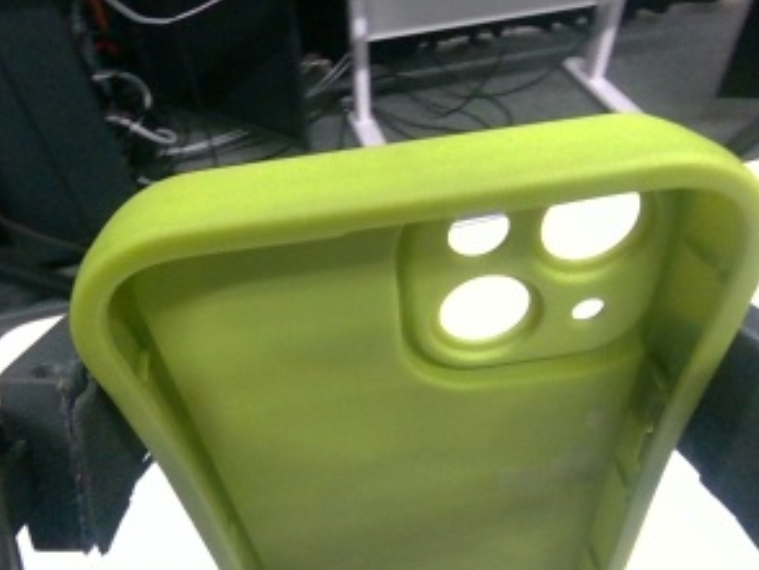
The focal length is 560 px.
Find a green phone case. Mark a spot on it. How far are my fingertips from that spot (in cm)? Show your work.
Where the fingertips would meet: at (402, 296), depth: about 11.4 cm
Green phone case: at (376, 426), depth: about 8.0 cm
Forward = object depth - fingertip depth = 8.0 - 11.4 = -3.4 cm
Right of the fingertips: about -0.6 cm
Down from the fingertips: about 1.6 cm
Total distance = sqrt(forward^2 + right^2 + down^2) = sqrt((-3.4)^2 + (-0.6)^2 + 1.6^2) = 3.8 cm
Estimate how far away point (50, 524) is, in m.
0.069
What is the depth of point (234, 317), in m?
0.067
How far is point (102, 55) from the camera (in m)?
1.438
